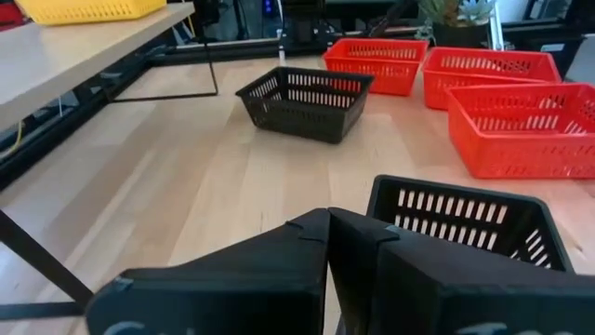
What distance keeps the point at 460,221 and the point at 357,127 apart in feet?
0.676

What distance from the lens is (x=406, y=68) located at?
0.438m

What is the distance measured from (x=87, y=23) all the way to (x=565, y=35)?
892 millimetres

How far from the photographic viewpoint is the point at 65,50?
0.248m

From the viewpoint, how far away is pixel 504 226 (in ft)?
0.698

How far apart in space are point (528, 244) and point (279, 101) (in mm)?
281

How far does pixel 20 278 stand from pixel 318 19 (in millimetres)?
627

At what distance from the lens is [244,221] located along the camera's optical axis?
10.94 inches

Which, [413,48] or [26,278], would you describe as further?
[413,48]

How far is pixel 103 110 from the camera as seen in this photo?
0.511 meters

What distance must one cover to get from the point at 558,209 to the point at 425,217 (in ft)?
0.439

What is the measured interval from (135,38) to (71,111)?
28.1cm

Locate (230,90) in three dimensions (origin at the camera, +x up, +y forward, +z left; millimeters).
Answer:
(143, 535, 125)

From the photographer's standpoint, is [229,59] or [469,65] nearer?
[469,65]

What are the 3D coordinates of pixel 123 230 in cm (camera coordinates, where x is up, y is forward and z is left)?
(-5.6, 28.0, 16.6)

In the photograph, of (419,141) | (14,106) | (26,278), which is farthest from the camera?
(419,141)

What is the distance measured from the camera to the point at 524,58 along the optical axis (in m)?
0.422

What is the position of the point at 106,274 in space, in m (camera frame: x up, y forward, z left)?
(-0.084, 0.241, 0.157)

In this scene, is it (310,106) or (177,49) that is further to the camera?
(177,49)

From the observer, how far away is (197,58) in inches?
26.56

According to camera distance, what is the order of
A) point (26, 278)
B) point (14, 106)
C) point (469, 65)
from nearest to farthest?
point (14, 106)
point (26, 278)
point (469, 65)

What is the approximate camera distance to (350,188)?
0.994 feet

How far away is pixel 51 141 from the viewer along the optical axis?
1.362ft
